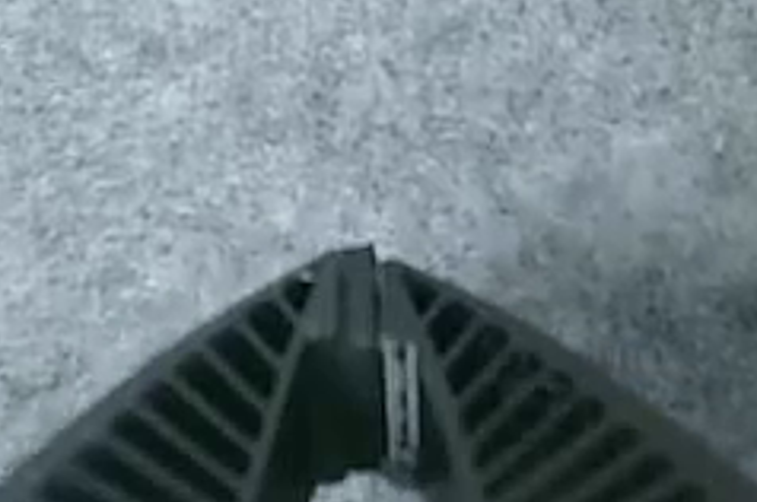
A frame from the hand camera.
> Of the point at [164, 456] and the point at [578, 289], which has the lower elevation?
The point at [578, 289]
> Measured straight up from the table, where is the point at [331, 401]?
Around 61 mm
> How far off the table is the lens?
Around 177 mm
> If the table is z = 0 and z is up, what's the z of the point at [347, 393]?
Around 61 mm
